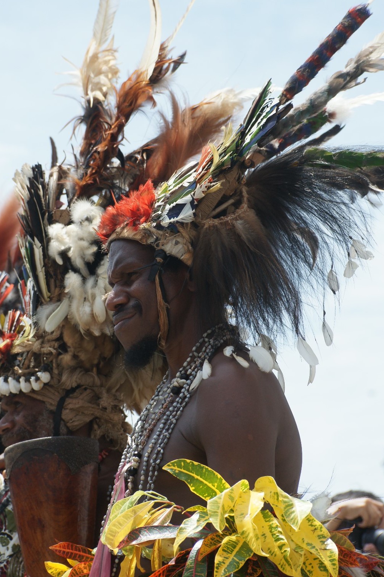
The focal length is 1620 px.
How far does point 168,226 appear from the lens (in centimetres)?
565

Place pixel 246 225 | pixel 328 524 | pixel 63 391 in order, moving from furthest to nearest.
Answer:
pixel 63 391, pixel 246 225, pixel 328 524

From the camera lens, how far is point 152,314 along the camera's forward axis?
558 centimetres

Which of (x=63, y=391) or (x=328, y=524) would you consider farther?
(x=63, y=391)

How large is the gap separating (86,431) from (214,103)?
150 centimetres

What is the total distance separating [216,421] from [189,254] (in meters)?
0.92

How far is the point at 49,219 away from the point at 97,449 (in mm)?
1274

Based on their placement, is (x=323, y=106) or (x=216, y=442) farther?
(x=323, y=106)

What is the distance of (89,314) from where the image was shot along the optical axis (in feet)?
21.3

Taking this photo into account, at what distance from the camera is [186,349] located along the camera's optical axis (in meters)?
5.58

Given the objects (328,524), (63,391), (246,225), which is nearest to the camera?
(328,524)

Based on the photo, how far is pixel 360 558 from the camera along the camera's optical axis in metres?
4.36

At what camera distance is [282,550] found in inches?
155

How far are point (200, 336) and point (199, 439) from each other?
60 centimetres

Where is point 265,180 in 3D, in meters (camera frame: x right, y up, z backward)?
(0.26, 0.38, -5.75)

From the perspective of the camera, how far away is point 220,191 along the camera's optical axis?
18.5 feet

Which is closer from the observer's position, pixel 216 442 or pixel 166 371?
pixel 216 442

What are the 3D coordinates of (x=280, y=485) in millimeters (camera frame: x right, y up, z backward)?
(278, -618, -5088)

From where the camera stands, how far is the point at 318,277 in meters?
5.68

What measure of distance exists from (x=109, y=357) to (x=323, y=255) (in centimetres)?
144

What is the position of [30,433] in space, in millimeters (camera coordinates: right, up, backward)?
(-644, -576, -6456)

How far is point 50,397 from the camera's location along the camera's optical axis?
6.55 metres

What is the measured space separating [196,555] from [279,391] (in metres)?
1.17
